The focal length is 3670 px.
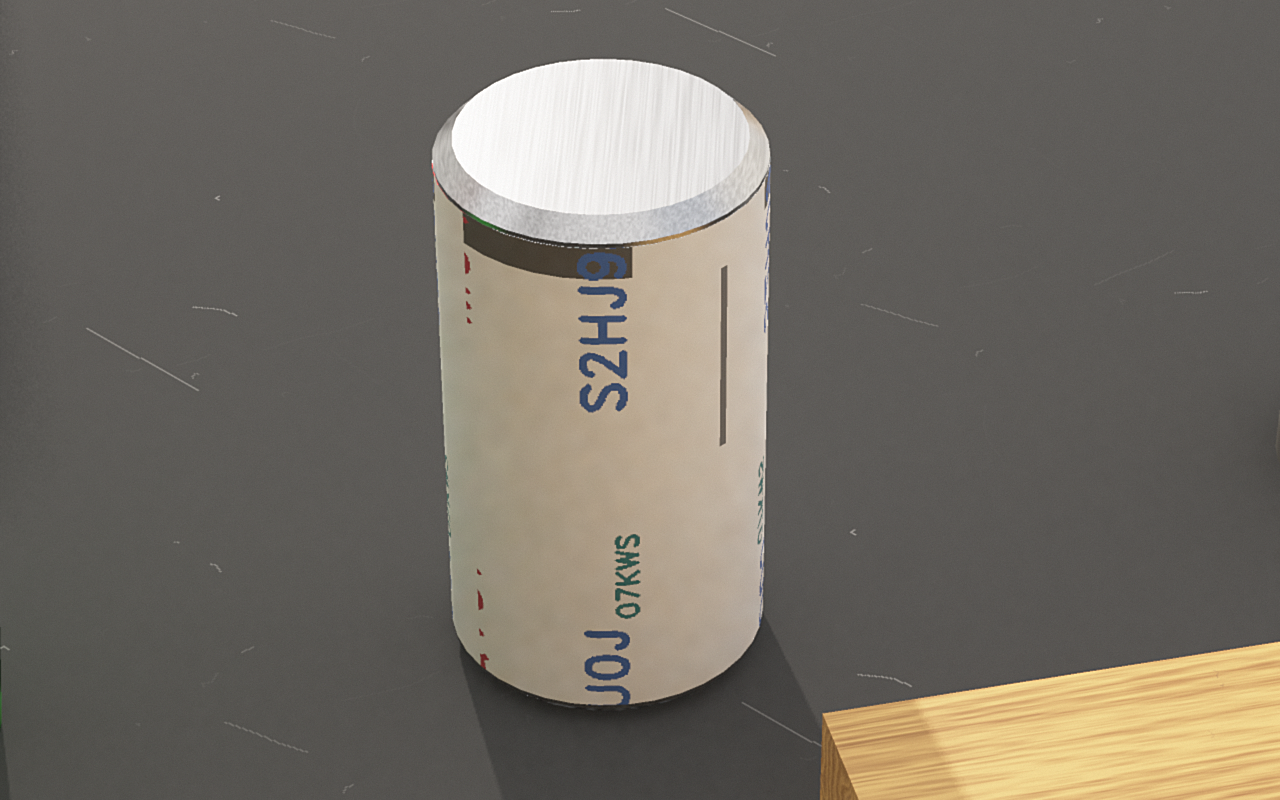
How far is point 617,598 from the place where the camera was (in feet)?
2.425

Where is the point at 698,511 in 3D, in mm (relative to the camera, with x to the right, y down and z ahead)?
(12, 22, 734)

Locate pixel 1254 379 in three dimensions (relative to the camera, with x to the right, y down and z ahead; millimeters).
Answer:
(144, -5, 857)

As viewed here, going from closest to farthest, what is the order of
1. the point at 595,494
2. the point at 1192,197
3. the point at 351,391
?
the point at 595,494, the point at 351,391, the point at 1192,197

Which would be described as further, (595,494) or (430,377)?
(430,377)

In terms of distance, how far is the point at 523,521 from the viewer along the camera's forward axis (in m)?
0.733

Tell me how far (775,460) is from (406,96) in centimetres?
18.6

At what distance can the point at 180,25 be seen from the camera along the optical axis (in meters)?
0.996

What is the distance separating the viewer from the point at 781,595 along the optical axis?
793 millimetres

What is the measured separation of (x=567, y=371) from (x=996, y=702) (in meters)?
0.104

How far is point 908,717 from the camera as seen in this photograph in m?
0.681

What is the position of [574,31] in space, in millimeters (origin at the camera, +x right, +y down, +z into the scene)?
(-18, -100, 992)

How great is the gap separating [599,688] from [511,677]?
20 millimetres

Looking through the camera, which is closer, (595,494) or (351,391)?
(595,494)

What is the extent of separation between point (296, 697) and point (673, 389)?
0.374 ft

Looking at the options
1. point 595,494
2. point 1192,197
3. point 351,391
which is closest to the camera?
point 595,494

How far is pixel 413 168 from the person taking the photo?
935 mm

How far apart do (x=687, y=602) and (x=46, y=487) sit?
165mm

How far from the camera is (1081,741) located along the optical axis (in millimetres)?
675

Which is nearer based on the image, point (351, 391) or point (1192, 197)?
point (351, 391)

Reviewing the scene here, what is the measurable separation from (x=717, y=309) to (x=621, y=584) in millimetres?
64

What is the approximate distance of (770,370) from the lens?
0.862m

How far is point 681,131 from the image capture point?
715 millimetres
